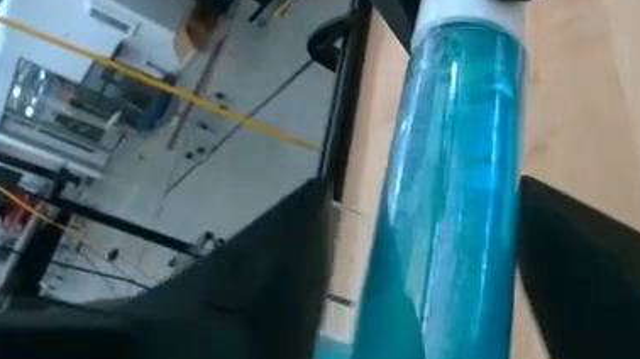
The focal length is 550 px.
Operator: From the tips of the fingers, how far forward along the approach axis is the white cap near (456, 0)? Report lengths in millimetres.
Robot: 8
Operator: Side offset from my fingertips to the white cap near (456, 0)? Report lengths in millimetres. Count right as positive.
Robot: +7
Operator: From the camera's perspective on the wrist, up or down to point at the white cap near (456, 0)?
Robot: up
